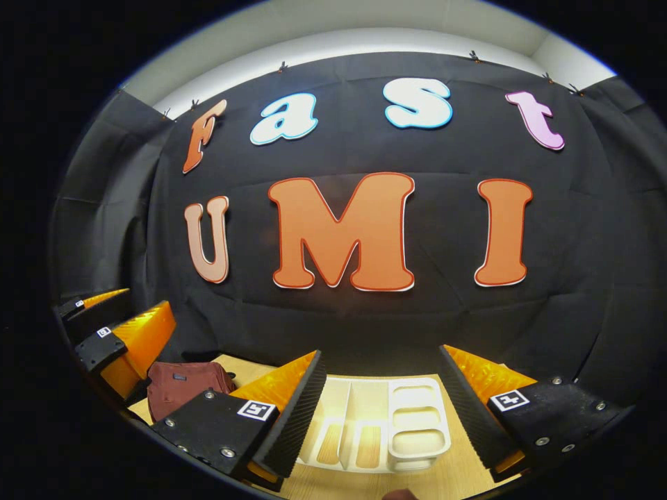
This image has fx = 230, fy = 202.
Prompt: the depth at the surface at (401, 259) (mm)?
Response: 473 mm, roughly.

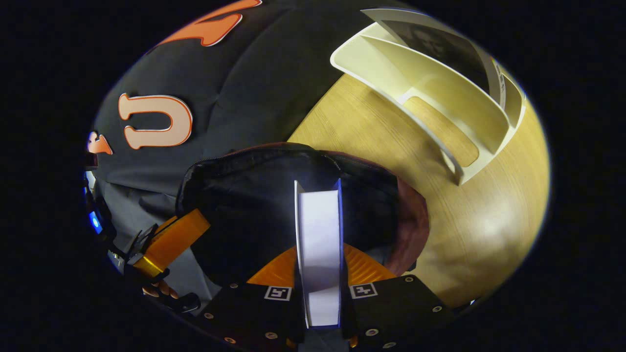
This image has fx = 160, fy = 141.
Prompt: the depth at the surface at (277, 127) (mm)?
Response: 519 mm, roughly.

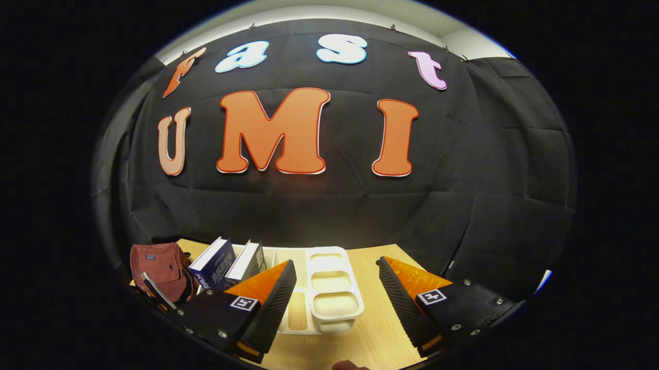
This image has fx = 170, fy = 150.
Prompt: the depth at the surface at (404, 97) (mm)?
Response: 439 mm, roughly.

